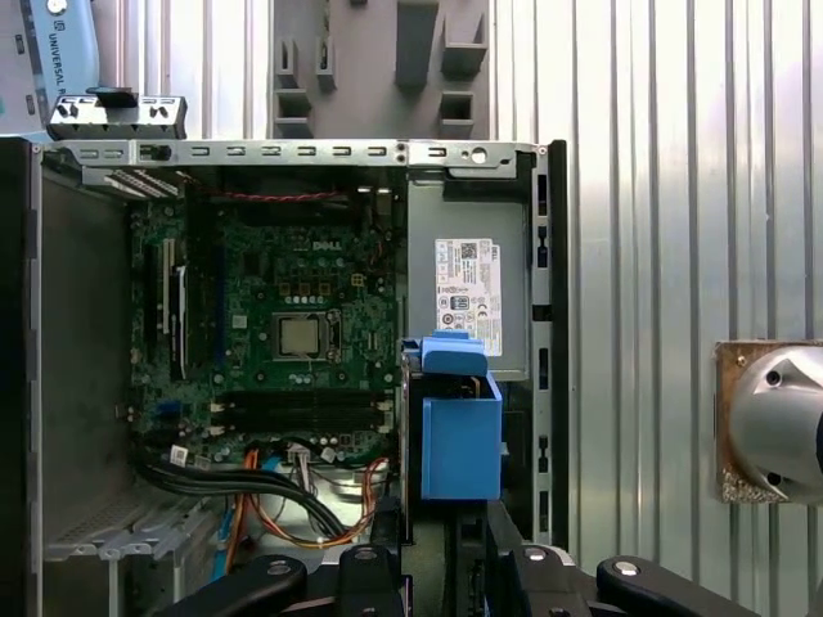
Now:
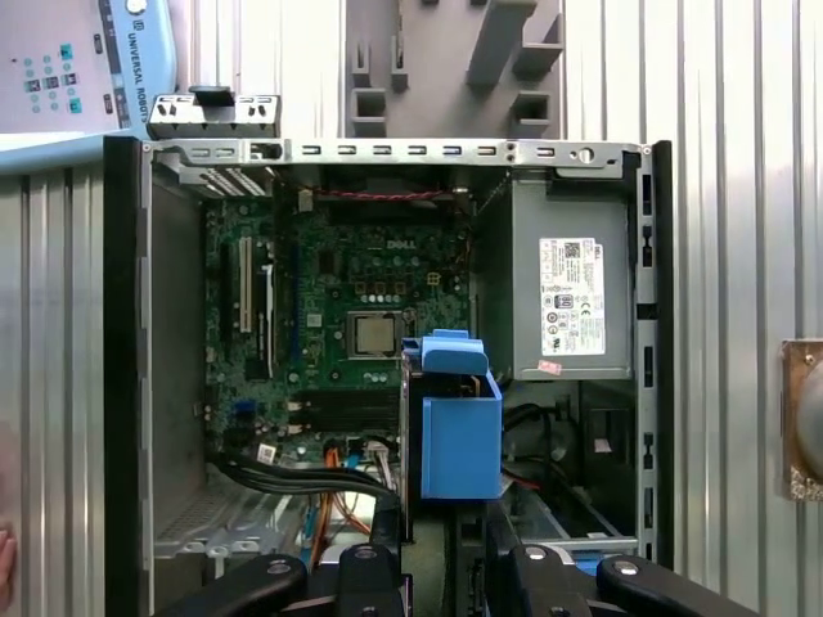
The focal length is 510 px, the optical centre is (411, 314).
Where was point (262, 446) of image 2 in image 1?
[175, 448]
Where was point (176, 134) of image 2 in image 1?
[78, 135]
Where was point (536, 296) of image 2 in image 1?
[432, 297]
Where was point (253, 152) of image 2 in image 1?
[143, 153]
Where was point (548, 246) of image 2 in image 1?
[444, 247]
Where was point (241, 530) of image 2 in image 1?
[145, 532]
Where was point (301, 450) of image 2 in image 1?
[226, 451]
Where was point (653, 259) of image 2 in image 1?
[549, 259]
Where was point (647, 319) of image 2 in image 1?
[542, 320]
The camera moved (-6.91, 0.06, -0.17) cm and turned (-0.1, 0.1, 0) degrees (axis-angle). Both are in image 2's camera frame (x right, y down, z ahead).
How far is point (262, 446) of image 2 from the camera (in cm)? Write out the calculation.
In image 1: (175, 448)
Lens distortion: small
Corrected for the turn = (175, 448) rotated by (0.1, -0.1, 0) degrees = (174, 447)
Parallax in x = 174 - 262 = -88 px
Pixels from centre = 174 - 411 = -237 px
Depth = (focal length · move right - pixels from centre · move ahead) / parallax = (510 · (-6.91) - (-237) · (-0.17)) / (-88) = (-3524.1 - 40.29) / (-88) = -3564.39 / (-88) = 40.5 cm
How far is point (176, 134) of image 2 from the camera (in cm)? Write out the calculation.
In image 1: (78, 135)
Lens distortion: small
Corrected for the turn = (78, 135) rotated by (0.1, -0.1, 0) degrees = (77, 134)
Parallax in x = 77 - 176 = -99 px
Pixels from centre = 77 - 411 = -334 px
Depth = (focal length · move right - pixels from centre · move ahead) / parallax = (510 · (-6.91) - (-334) · (-0.17)) / (-99) = (-3524.1 - 56.78) / (-99) = -3580.88 / (-99) = 36.2 cm
